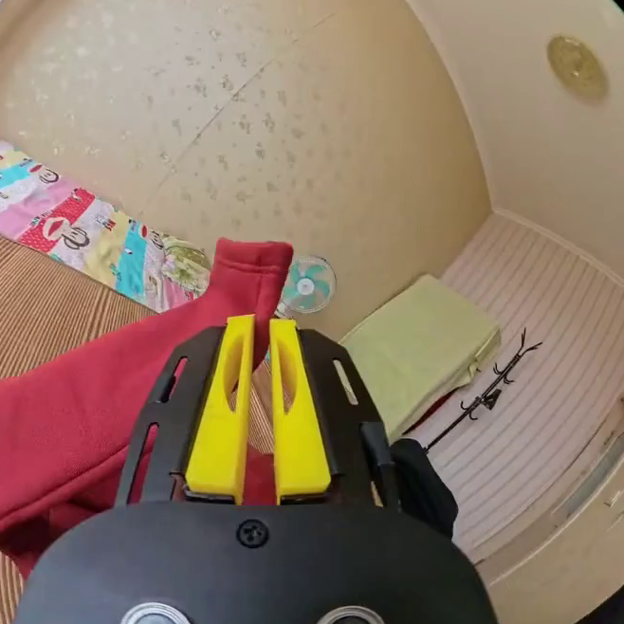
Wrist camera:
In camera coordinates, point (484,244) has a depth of 297.4 cm.
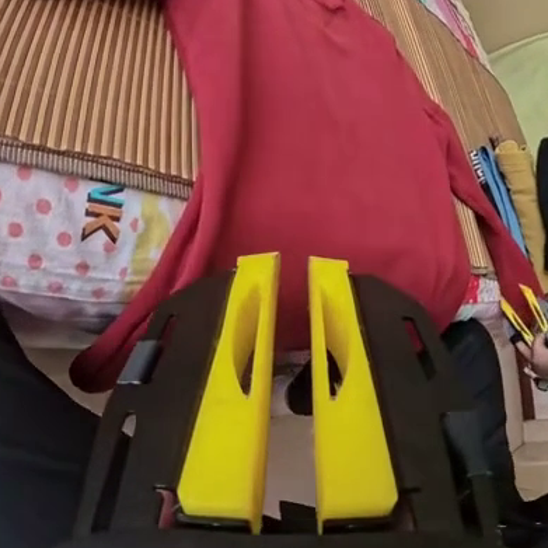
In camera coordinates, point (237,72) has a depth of 31.4 cm.
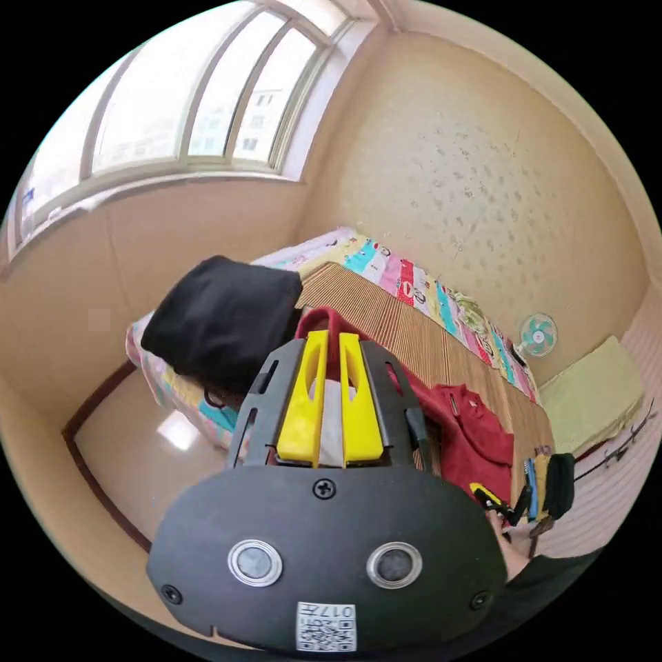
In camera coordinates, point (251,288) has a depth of 38.3 cm.
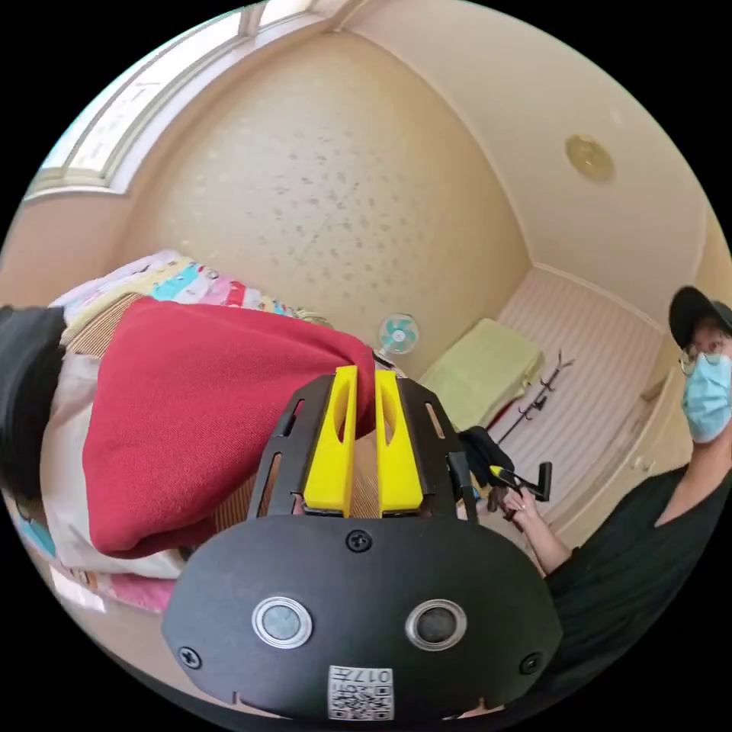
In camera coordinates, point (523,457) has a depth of 227.4 cm.
